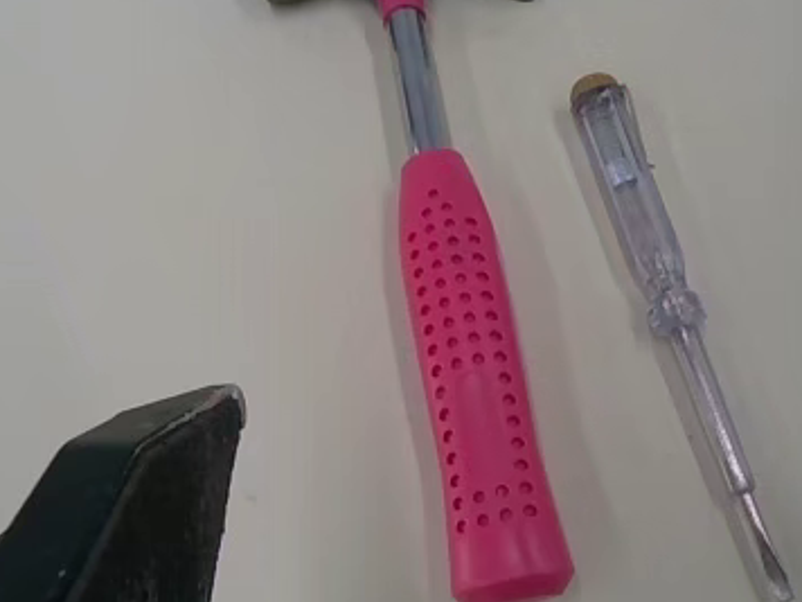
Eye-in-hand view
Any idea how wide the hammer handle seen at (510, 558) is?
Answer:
0.9in
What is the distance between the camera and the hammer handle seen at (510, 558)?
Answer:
6.8in
